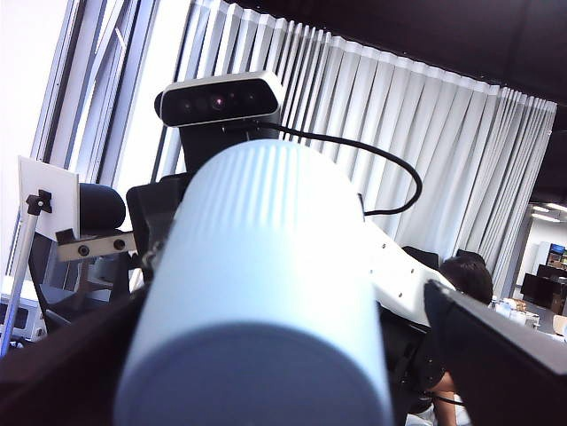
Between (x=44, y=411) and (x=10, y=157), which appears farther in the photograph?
(x=10, y=157)

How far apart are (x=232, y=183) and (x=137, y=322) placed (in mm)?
48

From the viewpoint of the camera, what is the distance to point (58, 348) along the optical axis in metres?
0.088

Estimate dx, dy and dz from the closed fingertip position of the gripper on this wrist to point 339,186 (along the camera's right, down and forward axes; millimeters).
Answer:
(17, -36, 0)

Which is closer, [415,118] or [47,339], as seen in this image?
[47,339]

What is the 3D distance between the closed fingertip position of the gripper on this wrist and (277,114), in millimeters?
142

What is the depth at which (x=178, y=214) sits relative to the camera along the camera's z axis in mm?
126

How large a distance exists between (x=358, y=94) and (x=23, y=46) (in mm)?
2801

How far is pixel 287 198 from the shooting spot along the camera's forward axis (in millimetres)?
111

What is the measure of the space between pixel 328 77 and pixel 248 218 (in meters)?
3.864

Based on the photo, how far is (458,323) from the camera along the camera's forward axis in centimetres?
11.1

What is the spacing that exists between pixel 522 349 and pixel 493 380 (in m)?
0.014

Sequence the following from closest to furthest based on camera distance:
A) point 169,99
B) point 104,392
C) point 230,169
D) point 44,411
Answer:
point 44,411 → point 104,392 → point 230,169 → point 169,99

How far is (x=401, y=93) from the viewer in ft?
12.398

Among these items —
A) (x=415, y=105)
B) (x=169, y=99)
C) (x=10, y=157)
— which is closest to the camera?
(x=169, y=99)

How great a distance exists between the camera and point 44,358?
84 millimetres

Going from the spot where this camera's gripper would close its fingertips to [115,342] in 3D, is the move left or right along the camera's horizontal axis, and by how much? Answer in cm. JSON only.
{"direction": "left", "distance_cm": 4.6}

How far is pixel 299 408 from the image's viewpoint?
0.081 metres

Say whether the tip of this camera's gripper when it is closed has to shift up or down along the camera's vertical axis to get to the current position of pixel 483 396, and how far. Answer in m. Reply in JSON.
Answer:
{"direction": "down", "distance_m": 0.019}

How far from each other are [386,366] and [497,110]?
13.137 ft

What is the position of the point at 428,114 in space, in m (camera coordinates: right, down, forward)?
(1.299, -0.936, 3.798)

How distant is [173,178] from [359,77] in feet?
12.448

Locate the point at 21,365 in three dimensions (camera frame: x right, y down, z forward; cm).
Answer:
(-5.5, 3.1, 8.2)

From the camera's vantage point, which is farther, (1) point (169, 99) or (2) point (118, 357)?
(1) point (169, 99)

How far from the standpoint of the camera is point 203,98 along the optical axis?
0.238 m

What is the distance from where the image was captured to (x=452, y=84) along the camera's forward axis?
12.497 feet

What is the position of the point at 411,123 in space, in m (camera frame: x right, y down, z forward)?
(1.139, -0.843, 3.790)
